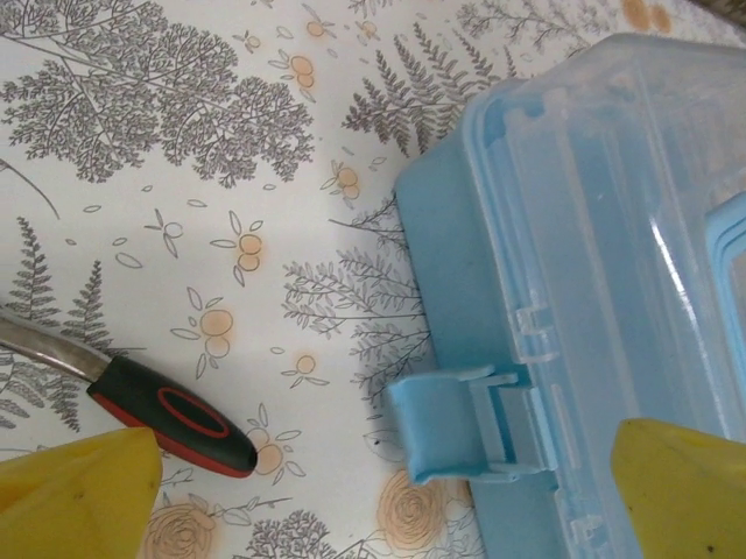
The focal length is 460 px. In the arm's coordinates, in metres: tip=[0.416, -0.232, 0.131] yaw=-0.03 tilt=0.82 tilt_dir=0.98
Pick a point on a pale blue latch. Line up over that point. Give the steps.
Pale blue latch: at (472, 424)
Going straight down, the gripper lands at: (251, 414)
Error right in the picture ≈ 0.091 m
Error up in the picture ≈ -0.007 m
Picture right, in the arm's axes = (cos(yaw), sin(yaw)) = (cos(-0.03), sin(-0.03)) = (1.000, -0.030)
Picture up, in the arm's axes = (-sin(yaw), cos(yaw)) = (0.030, 1.000)
Move = error right * picture right + error up * picture up = 0.091 * (1.000, -0.030) + (-0.007) * (0.030, 1.000) = (0.091, -0.010) m
Goal = tip + move = (0.416, -0.232) + (0.091, -0.010) = (0.507, -0.242) m
Distance to move = sqrt(0.091^2 + (-0.010)^2) = 0.092 m
Lined up before moving (within 0.02 m)? 0.092 >= 0.02, so no
